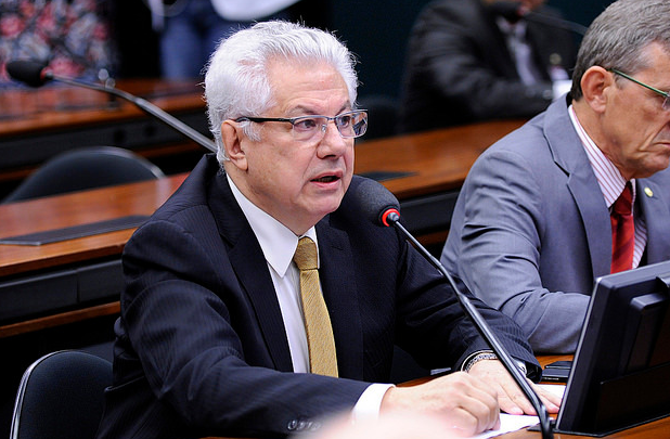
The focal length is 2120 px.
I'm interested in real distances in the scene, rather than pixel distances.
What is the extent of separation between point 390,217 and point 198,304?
38 cm

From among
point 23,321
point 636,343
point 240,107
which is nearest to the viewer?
point 636,343

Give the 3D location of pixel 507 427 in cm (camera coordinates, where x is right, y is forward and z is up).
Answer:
(26, 316, -31)

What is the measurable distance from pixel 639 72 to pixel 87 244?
1.44 m

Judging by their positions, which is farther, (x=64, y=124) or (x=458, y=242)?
(x=64, y=124)

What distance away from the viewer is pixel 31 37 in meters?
13.9

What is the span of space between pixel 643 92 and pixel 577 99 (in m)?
0.31

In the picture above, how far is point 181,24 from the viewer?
14.0 m

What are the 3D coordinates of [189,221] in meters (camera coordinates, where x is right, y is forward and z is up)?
(-0.24, 3.51, 0.00)

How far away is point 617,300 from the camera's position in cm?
295

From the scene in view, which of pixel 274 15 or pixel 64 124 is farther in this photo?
pixel 274 15

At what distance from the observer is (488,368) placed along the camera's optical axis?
3.63m

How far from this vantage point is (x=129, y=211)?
231 inches

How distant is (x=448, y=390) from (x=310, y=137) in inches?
29.4

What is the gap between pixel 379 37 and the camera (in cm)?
1469

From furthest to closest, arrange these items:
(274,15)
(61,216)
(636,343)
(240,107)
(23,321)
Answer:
(274,15) → (61,216) → (23,321) → (240,107) → (636,343)

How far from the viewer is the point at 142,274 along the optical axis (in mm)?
3398

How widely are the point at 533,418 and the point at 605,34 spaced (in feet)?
4.81

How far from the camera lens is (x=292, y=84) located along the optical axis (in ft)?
11.8

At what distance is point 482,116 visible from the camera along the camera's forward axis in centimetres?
877

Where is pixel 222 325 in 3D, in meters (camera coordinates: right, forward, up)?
(-0.17, 3.26, -0.16)

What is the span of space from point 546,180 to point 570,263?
19cm

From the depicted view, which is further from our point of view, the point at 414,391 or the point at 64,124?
the point at 64,124
